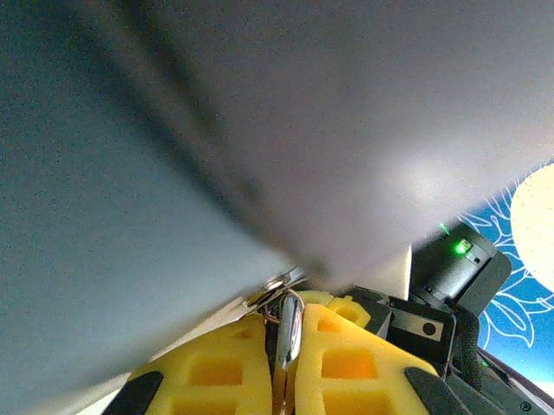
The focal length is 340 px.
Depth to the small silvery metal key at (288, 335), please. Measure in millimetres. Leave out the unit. 72
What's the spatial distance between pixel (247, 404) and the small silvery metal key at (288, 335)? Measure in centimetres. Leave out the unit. 2.0
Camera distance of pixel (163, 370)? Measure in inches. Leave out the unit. 2.5
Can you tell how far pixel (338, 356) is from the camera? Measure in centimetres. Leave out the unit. 7.1
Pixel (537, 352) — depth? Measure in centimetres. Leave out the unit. 57.6
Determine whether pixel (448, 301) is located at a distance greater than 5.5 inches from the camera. Yep.
